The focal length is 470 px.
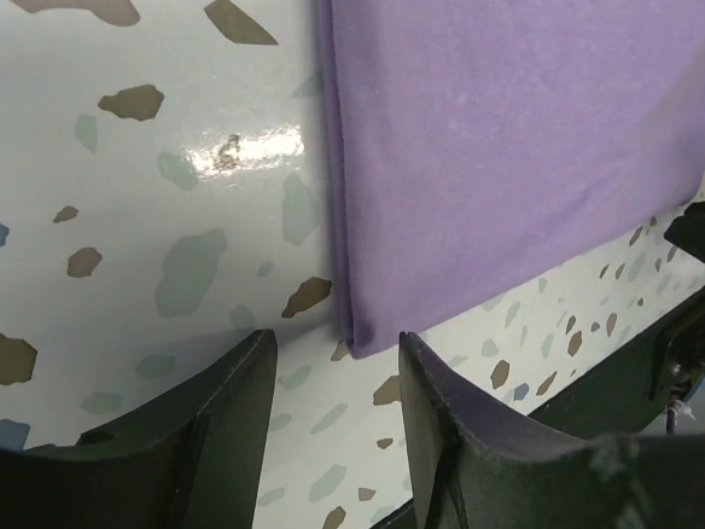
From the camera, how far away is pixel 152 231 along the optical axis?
0.392 feet

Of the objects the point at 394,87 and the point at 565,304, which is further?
the point at 565,304

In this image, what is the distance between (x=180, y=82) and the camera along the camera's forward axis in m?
0.110

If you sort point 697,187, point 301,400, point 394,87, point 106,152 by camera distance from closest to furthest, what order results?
point 106,152 < point 394,87 < point 301,400 < point 697,187

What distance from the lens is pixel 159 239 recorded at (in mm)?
121

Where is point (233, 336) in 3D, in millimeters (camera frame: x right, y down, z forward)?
(-36, 22, 145)

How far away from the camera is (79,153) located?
104mm

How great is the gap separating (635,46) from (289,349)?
0.636ft

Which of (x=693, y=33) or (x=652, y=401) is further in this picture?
(x=652, y=401)

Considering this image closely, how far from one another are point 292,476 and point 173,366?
0.252ft

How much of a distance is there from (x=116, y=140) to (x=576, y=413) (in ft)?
1.070

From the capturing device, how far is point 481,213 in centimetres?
18.3

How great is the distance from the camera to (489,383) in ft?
0.800

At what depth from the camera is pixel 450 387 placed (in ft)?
0.314

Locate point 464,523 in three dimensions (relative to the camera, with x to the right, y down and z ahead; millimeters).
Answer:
(15, 34, 62)

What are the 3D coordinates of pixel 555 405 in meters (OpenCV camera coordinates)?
(0.130, 0.090, 0.297)

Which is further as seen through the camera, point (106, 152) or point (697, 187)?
point (697, 187)

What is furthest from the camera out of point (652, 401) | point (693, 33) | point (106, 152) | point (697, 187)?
point (652, 401)

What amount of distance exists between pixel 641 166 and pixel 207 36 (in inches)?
8.81

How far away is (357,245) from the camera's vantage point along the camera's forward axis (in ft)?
0.504

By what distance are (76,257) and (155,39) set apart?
54mm

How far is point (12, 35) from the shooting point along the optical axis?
91mm
